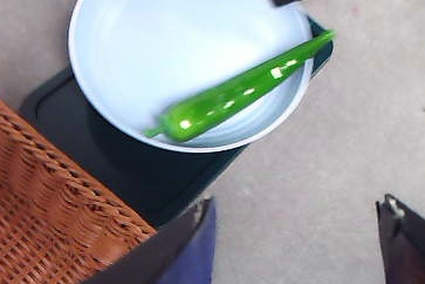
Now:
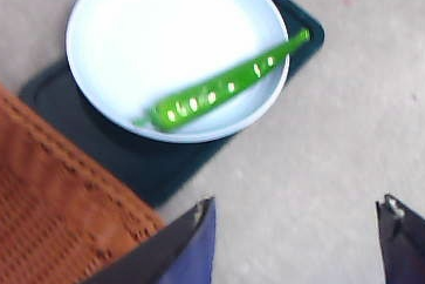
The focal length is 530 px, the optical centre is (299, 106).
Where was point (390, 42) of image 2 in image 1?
[400, 52]
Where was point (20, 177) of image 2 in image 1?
[21, 197]
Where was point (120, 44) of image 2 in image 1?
[123, 55]
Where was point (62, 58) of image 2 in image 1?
[65, 68]
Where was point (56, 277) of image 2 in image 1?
out of view
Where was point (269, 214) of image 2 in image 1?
[278, 233]
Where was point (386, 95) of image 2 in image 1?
[397, 108]
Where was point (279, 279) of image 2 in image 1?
out of view
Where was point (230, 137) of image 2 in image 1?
[237, 153]
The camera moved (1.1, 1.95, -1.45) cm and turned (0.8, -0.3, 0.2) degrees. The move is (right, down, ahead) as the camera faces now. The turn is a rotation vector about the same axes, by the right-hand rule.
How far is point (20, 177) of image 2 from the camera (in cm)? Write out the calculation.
Match in image 1: (21, 197)
Lens distortion: small
Without the rotation = (21, 197) rotated by (-0.8, 0.3, -0.2) degrees = (24, 205)
Shift in y = 205 − 177 = 28 px
Pixels from centre = 205 − 106 = 99 px
Depth = (focal length × move down − pixels from centre × move ahead) ÷ shift = (530 × 1.95 − 99 × (-1.45)) ÷ 28 = (1033.5 − (-143.55)) ÷ 28 = 1177.05 ÷ 28 = 42.0 cm
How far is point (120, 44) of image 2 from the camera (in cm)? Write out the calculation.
Match in image 1: (123, 55)
Lens distortion: small
Without the rotation = (123, 55) rotated by (-0.8, 0.3, -0.2) degrees = (126, 63)
Shift in y = 63 − 44 = 19 px
Pixels from centre = 63 − 106 = -43 px
Depth = (focal length × move down − pixels from centre × move ahead) ÷ shift = (530 × 1.95 − (-43) × (-1.45)) ÷ 19 = (1033.5 − 62.35) ÷ 19 = 971.15 ÷ 19 = 51.1 cm
